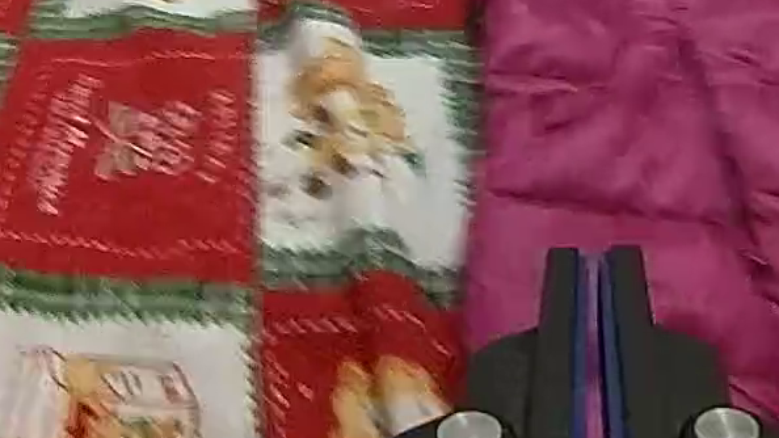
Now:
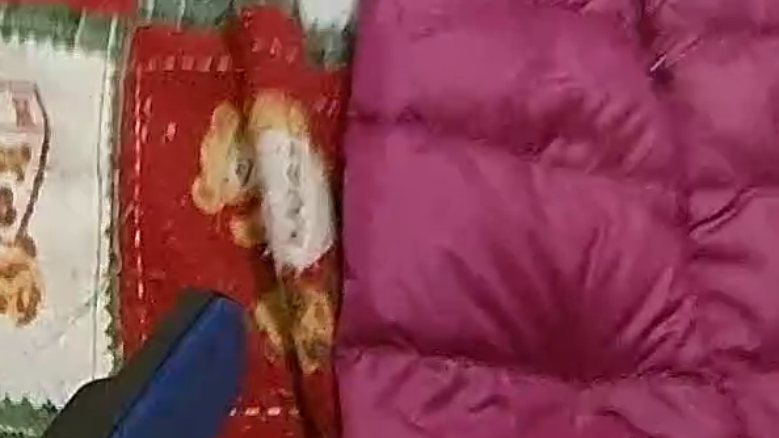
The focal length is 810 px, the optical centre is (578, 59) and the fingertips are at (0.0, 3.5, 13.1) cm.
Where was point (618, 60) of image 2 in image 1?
[718, 265]
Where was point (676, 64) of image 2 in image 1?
[774, 256]
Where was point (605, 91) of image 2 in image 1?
[707, 305]
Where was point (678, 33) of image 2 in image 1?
[776, 218]
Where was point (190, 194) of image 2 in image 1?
out of view
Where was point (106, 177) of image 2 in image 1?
out of view
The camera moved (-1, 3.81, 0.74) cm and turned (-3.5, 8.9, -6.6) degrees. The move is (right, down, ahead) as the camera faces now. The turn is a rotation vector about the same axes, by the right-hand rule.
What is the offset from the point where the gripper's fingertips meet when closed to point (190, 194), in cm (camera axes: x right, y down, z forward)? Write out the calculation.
Match in image 1: out of view, so can't triangulate
Depth by eye ≈ 13.0 cm
Right of the camera ≈ -6.9 cm
Down from the camera ≈ 2.4 cm
From the fingertips = (right, down, depth) − fingertips = (-6.9, 2.4, 13.0) − (0.0, 3.5, 13.1) = (-6.9, -1.1, -0.1) cm
Between the fingers? no
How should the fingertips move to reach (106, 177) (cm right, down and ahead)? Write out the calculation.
Match in image 1: out of view, so can't triangulate
Depth by eye ≈ 12.3 cm
Right of the camera ≈ -8.2 cm
Down from the camera ≈ 2.1 cm
From the fingertips = (right, down, depth) − fingertips = (-8.2, 2.1, 12.3) − (0.0, 3.5, 13.1) = (-8.2, -1.4, -0.8) cm
Between the fingers? no
